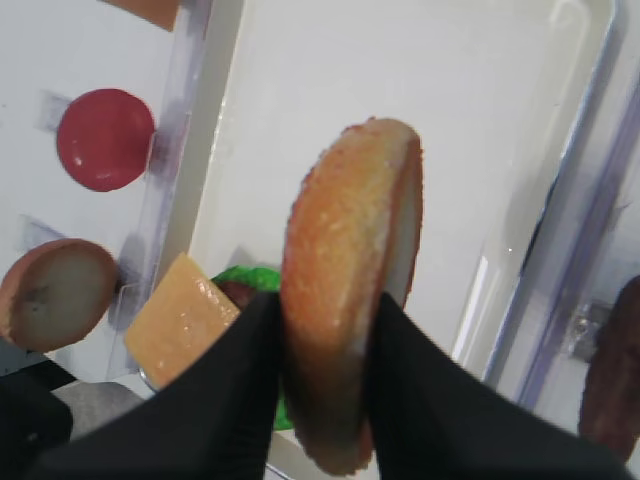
Prompt: What's the 3D distance the point at (180, 172) to the point at (26, 407)? Answer in a sentence.
Response: I get 12.5 inches.

Prompt: What's the 3D distance the point at (407, 360) to the point at (287, 147)? Answer in a sentence.
Response: I get 11.4 inches.

Prompt: What's the 3D distance the point at (602, 75) to the point at (570, 274)? Answer in a sentence.
Response: I get 4.4 inches.

Prompt: which one is more distant the point at (26, 407) or the point at (180, 172)
Tell me briefly.
Response: Farther: the point at (26, 407)

Prompt: Tell me the distance from the viewpoint to the point at (287, 147). Tell me briefly.
Response: Around 14.2 inches.

